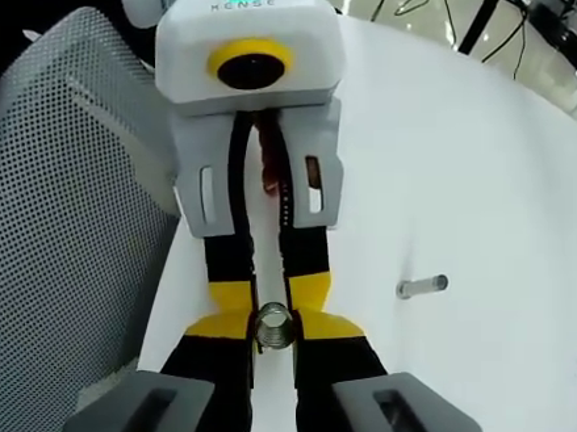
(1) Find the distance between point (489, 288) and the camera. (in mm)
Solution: Around 226 mm.
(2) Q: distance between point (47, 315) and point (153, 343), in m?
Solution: Around 0.090 m.
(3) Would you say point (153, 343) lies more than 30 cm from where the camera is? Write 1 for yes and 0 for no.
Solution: 0
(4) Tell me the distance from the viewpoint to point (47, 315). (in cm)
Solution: Around 13.9 cm.
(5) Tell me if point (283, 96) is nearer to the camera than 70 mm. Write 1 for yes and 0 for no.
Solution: 0
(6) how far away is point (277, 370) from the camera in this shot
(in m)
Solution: Around 0.194 m.
